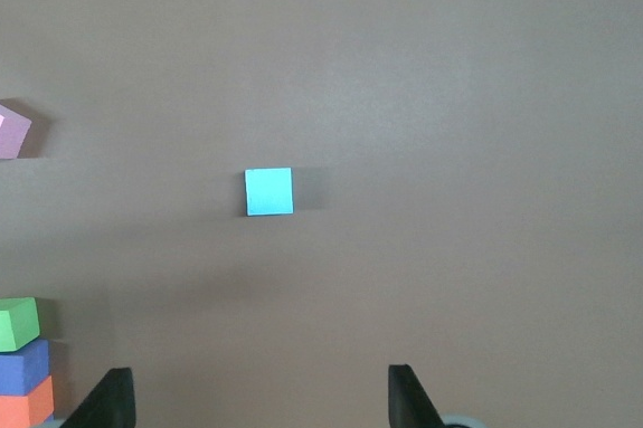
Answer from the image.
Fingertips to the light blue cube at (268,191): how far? 40.0 centimetres
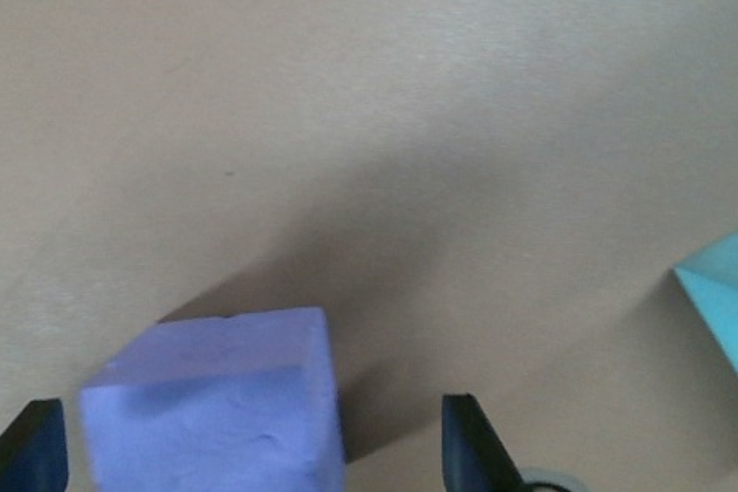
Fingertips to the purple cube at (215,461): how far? 1.7 centimetres
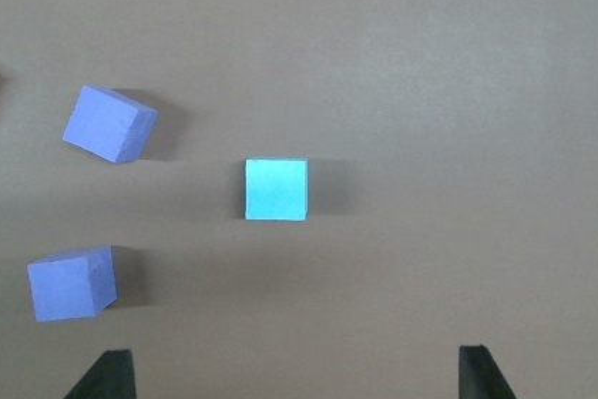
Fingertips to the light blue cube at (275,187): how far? 37.8 centimetres
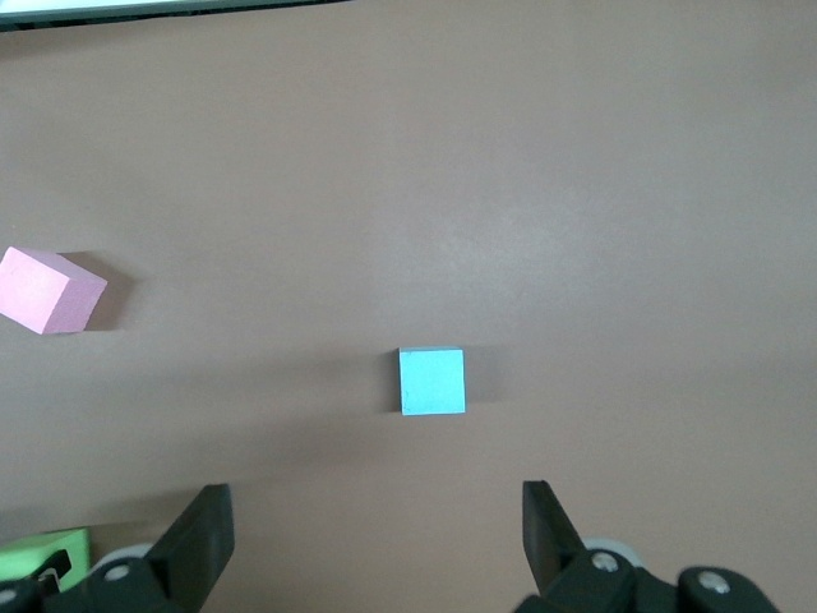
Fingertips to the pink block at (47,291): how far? 44.4 centimetres
